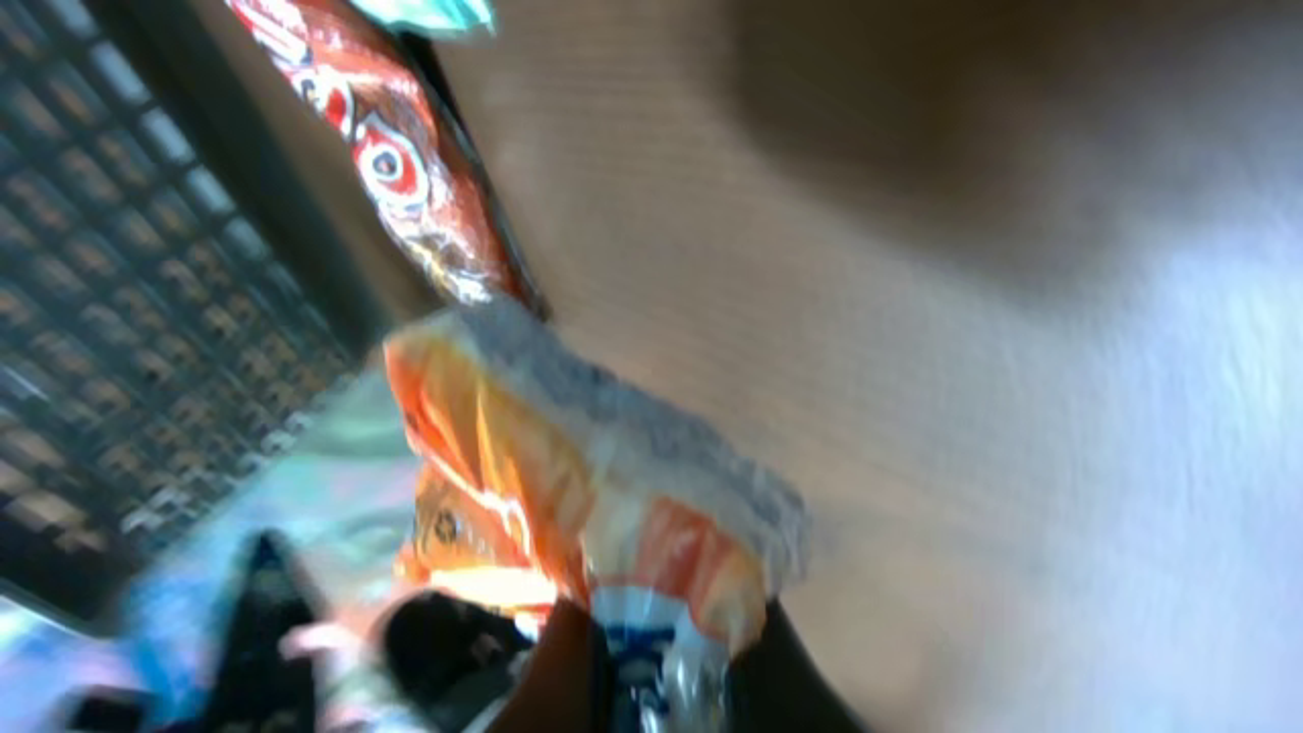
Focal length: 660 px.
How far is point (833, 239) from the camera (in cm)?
12.5
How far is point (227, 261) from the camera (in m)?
0.41
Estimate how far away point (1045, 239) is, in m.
0.09
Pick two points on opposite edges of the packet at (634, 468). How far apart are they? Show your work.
Actual size: about 2.7 cm
Edge pixels: (528, 556), (695, 418)
Size in the image = sqrt((695 - 528)^2 + (556 - 418)^2) = 217 px
